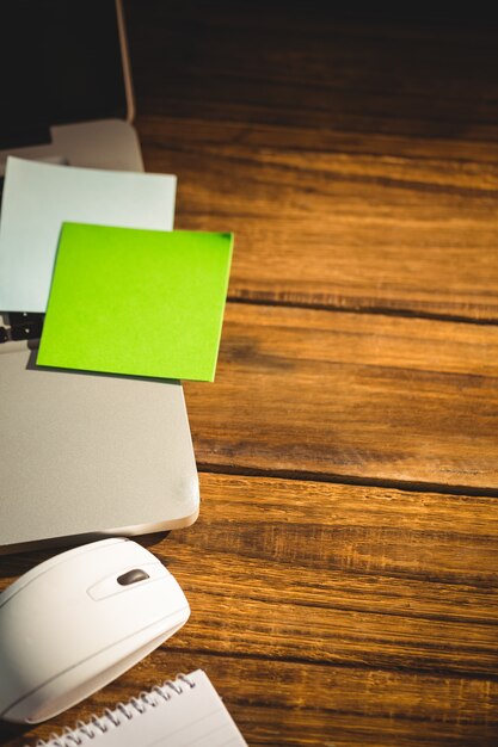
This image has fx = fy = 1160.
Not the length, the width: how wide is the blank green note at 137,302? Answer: ~76 mm.
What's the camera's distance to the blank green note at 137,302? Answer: ~490 mm.
